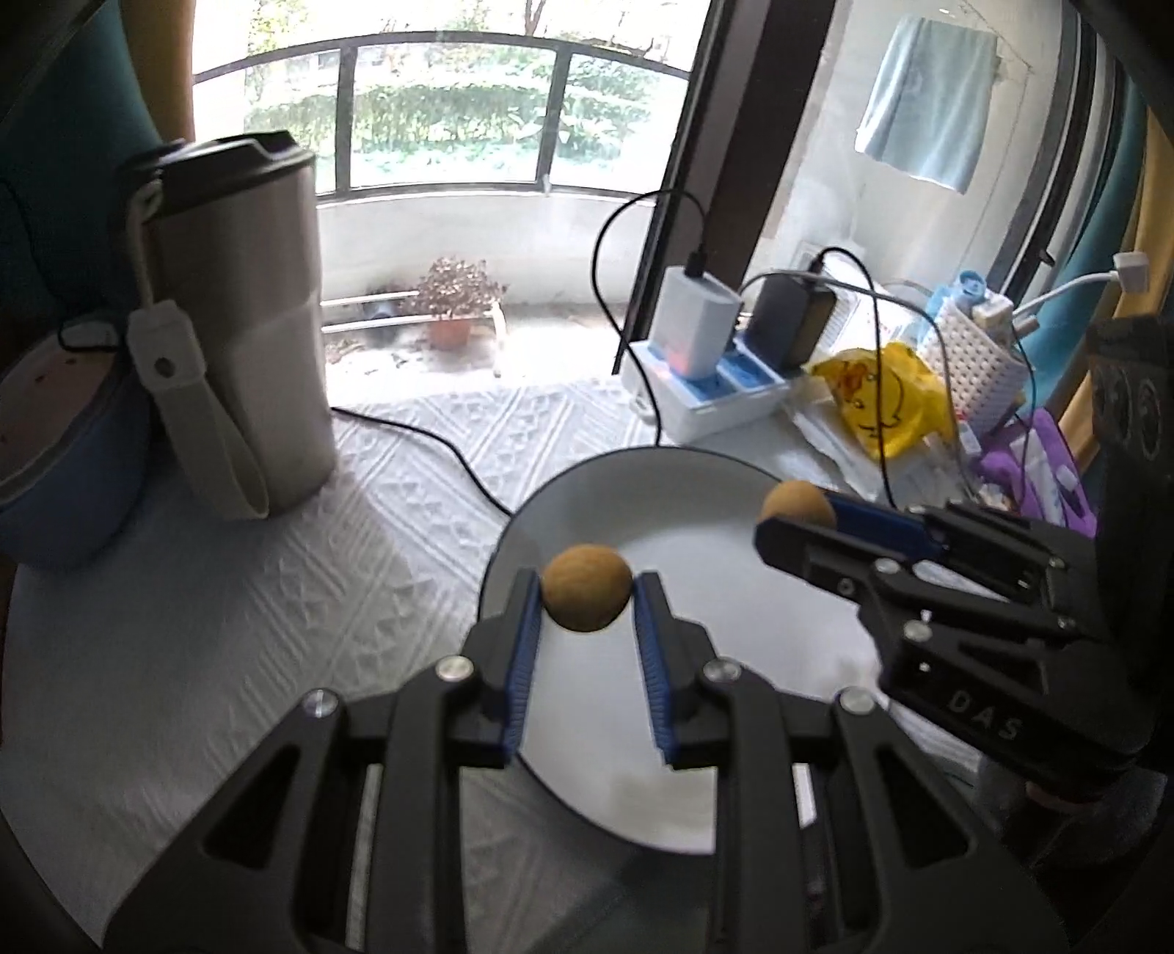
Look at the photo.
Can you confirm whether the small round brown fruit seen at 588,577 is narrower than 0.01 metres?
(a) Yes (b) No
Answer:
b
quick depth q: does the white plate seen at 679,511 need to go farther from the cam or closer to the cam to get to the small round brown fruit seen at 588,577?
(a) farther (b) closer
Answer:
b
